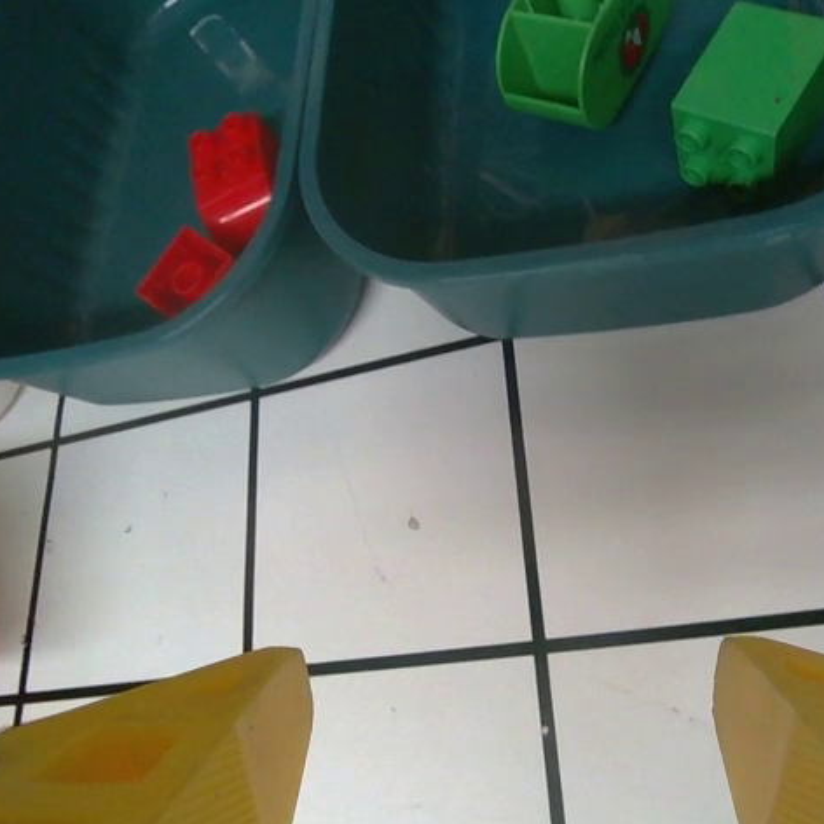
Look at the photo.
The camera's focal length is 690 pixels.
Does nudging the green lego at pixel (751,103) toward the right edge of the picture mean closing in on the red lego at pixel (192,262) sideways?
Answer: no
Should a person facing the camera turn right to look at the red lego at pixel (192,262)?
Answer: yes
